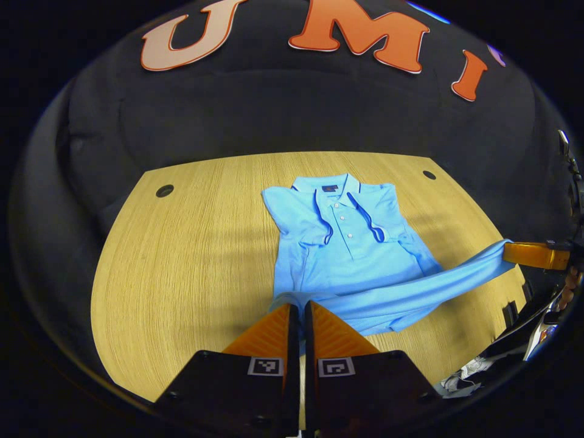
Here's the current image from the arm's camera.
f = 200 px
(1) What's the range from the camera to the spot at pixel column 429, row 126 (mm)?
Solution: 501 millimeters
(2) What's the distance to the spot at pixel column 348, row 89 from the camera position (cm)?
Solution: 40.0 centimeters
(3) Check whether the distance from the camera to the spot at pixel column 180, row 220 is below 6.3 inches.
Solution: no
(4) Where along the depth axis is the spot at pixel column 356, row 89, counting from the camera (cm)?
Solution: 39.7 centimeters
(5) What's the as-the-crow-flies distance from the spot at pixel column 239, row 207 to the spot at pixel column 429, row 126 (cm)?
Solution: 70.9 centimeters
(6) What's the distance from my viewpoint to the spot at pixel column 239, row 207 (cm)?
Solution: 41.5 centimeters
